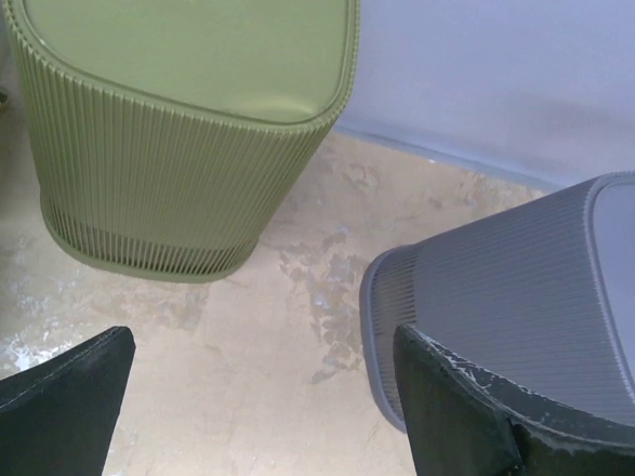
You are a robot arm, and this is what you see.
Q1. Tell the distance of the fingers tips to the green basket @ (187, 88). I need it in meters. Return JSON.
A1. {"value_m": 0.161}

